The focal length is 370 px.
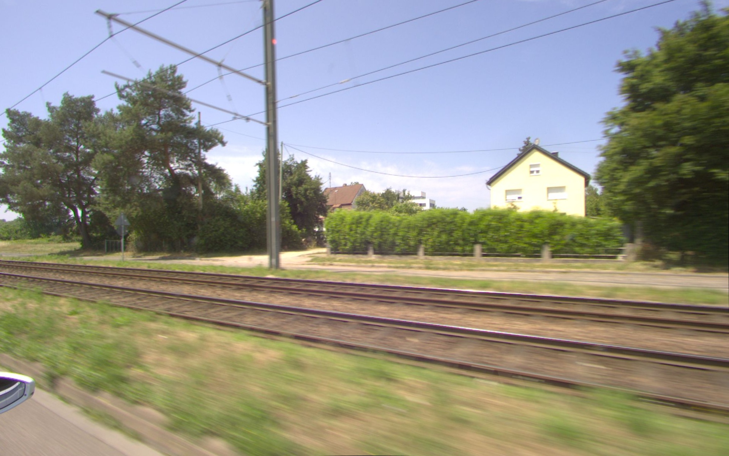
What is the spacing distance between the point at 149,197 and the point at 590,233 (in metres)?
33.0

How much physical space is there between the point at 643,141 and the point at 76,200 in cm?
4541

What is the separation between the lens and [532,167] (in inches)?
1710

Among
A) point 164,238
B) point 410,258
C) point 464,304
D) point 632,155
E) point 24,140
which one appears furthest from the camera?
point 24,140

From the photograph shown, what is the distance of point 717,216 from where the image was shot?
1365 cm

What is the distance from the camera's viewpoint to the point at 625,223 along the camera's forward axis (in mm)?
19639

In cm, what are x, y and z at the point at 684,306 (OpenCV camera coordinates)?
(610, 132, 712)

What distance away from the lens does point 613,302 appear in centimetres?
774

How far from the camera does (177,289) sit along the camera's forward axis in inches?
438

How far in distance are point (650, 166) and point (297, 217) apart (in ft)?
112

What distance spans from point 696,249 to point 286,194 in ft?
125

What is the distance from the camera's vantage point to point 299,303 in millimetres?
8692

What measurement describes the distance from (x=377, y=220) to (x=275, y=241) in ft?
25.4

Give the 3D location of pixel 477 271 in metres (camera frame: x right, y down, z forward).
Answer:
(4.97, 1.56, 16.44)

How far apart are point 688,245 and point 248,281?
16694mm

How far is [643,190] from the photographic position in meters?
13.5

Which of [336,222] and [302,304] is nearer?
[302,304]

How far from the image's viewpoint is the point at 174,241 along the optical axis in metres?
33.7

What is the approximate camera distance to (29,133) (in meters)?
38.2

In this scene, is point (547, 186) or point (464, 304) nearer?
point (464, 304)

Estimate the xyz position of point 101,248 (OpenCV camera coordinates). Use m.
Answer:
(-28.60, 1.38, 40.40)

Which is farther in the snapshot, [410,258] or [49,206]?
[49,206]

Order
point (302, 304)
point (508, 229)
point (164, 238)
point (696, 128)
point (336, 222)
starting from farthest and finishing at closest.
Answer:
1. point (164, 238)
2. point (336, 222)
3. point (508, 229)
4. point (696, 128)
5. point (302, 304)
